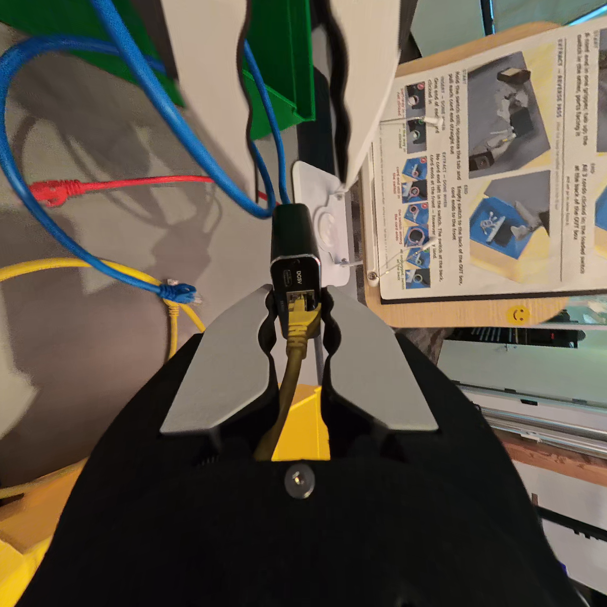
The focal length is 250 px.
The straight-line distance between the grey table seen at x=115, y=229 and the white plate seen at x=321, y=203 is 35.2 cm.
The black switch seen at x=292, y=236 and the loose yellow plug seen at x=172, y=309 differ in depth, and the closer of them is the black switch.
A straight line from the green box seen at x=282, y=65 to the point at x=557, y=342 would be 596.6 cm long.
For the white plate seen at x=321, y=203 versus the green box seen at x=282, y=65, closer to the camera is the green box.
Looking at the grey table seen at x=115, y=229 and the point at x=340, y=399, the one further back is the grey table seen at x=115, y=229.
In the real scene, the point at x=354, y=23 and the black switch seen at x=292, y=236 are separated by 7.8 cm, point to point.
